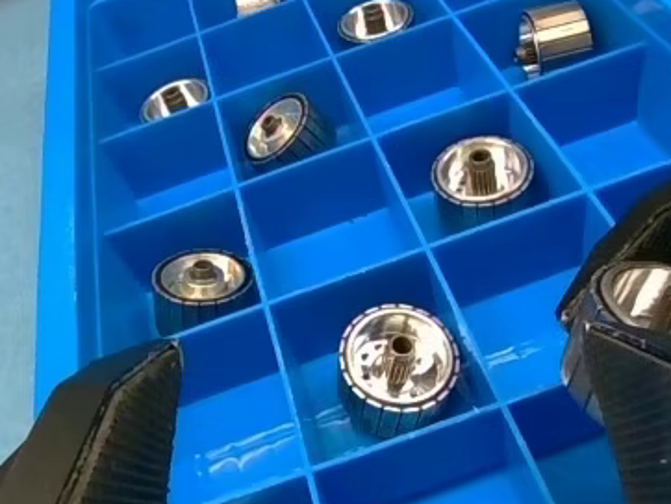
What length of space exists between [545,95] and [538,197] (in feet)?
0.133

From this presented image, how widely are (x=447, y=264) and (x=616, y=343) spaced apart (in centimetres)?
12.9

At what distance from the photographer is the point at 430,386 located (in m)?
0.206

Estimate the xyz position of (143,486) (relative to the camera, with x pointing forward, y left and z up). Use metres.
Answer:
(0.086, 0.023, -0.028)

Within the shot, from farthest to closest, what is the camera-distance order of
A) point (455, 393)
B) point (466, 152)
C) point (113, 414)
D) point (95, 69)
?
point (95, 69), point (466, 152), point (455, 393), point (113, 414)

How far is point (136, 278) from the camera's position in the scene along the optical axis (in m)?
0.269

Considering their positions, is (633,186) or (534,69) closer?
(633,186)

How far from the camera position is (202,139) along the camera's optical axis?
306 mm

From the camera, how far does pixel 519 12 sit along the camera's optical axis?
0.985ft

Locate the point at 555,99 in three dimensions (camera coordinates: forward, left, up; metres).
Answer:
(0.265, -0.079, 0.055)

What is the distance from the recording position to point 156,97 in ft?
1.064

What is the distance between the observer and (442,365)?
0.210 metres

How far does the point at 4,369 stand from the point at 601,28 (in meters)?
0.267

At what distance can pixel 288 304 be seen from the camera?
22.1cm

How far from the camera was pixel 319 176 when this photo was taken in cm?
26.3

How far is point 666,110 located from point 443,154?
7.9 cm

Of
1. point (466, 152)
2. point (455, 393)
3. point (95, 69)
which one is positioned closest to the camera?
point (455, 393)

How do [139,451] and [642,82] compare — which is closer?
[139,451]

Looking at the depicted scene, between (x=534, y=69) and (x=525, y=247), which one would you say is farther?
(x=534, y=69)

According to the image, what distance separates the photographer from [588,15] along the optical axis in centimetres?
29.0

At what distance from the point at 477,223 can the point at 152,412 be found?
172 mm

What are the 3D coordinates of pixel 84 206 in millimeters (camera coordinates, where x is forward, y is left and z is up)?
(255, 88, 16)

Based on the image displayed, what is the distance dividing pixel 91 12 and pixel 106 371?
0.314 metres
